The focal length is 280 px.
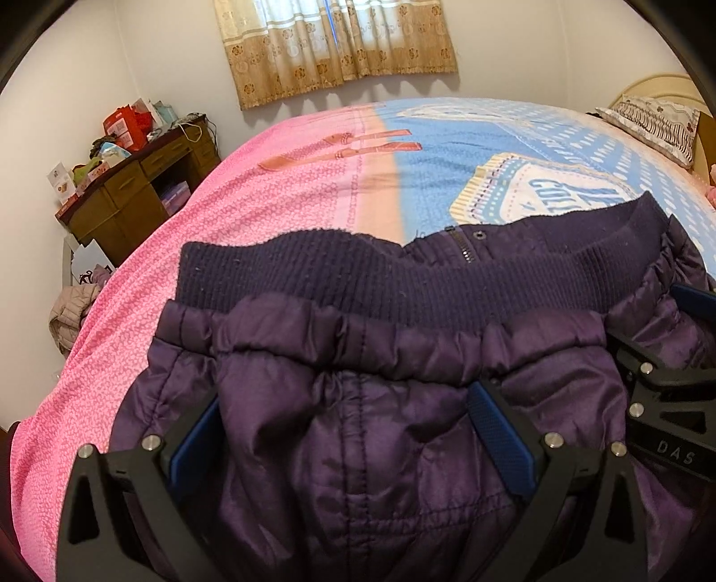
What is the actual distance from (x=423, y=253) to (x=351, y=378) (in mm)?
98

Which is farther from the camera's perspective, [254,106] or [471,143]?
[254,106]

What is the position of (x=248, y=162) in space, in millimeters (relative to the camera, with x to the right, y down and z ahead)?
(-216, -306, 505)

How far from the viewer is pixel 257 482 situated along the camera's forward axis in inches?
2.85

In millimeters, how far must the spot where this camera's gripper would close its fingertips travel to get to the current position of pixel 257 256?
75

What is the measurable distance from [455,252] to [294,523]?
0.160 meters

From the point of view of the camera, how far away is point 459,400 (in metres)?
0.101

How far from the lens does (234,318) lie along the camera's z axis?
10.4 cm

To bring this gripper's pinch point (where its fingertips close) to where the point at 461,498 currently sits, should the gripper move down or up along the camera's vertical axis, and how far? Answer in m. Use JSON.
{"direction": "down", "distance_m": 0.033}

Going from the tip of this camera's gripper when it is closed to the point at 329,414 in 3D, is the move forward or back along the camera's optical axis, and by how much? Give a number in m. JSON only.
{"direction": "back", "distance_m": 0.040}

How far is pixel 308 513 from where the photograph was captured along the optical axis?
7.3 centimetres

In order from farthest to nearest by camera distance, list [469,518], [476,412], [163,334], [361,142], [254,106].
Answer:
[254,106] → [361,142] → [163,334] → [476,412] → [469,518]

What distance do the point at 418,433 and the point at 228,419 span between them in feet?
0.220

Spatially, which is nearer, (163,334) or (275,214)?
(163,334)

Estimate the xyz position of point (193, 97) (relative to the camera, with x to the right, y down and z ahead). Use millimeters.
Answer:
(-1127, -1504, 1322)

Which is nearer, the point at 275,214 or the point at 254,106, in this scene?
the point at 275,214

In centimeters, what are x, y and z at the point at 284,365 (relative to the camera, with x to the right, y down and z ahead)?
(-2.3, 2.2, 9.5)

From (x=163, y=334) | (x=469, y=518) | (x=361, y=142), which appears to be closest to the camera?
(x=469, y=518)

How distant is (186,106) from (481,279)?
7.549ft

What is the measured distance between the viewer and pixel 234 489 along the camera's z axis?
8.0cm

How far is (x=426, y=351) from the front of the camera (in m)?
0.106

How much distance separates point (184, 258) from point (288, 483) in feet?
0.427

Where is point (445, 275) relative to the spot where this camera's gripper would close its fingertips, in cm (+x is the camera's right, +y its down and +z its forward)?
(4.8, -4.9, 0.0)

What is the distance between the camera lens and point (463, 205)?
24.7 cm

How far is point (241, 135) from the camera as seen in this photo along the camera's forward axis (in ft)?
5.285

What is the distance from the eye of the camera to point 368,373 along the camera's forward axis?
10.5 centimetres

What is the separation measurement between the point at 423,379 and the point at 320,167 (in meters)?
0.350
